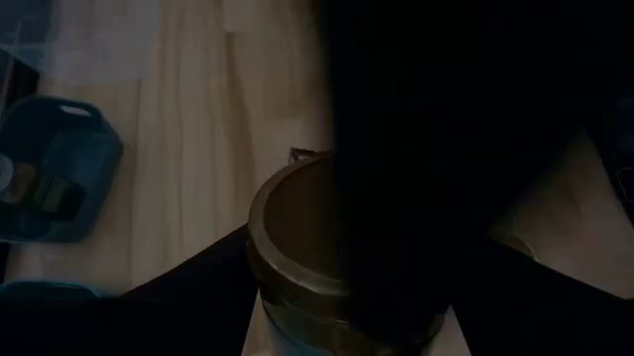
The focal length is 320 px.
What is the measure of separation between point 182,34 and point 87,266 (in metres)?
0.329

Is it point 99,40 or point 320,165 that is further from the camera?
point 99,40

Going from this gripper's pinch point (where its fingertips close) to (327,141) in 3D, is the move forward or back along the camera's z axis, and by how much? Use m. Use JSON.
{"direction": "forward", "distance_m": 0.298}

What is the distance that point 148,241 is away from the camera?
1.171ft

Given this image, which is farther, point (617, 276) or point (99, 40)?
point (99, 40)

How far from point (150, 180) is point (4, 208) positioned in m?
0.127

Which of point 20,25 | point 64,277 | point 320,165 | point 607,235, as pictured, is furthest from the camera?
point 20,25

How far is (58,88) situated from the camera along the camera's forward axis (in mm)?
416

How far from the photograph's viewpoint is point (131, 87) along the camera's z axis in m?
0.423

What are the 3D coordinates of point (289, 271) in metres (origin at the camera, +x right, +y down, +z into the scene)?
(-0.007, 0.021, 0.075)

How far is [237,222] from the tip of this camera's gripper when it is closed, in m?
0.281

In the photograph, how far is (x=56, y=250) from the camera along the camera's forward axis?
34.9 centimetres

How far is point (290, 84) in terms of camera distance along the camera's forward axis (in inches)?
17.14

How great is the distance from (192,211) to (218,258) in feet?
1.054

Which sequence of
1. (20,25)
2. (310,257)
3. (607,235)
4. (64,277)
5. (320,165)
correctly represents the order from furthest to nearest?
(20,25) → (607,235) → (64,277) → (320,165) → (310,257)

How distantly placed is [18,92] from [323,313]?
53.6 centimetres

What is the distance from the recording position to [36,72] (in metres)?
0.422

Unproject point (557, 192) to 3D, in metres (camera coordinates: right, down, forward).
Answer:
(0.300, 0.014, 0.401)

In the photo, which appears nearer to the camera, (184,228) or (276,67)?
(184,228)

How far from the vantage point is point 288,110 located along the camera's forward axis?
1.382 feet

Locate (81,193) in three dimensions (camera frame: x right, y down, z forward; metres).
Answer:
(-0.267, 0.014, 0.357)

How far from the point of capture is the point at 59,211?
13.34 inches

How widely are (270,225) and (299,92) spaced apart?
1.215ft

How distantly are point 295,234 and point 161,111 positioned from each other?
398mm

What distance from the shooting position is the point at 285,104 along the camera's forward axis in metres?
0.424

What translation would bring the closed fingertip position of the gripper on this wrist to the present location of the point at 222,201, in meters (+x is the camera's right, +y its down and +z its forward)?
(-0.124, 0.005, 0.267)

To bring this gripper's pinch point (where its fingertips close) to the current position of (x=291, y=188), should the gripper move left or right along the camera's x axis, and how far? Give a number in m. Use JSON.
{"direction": "left", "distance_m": 0.018}
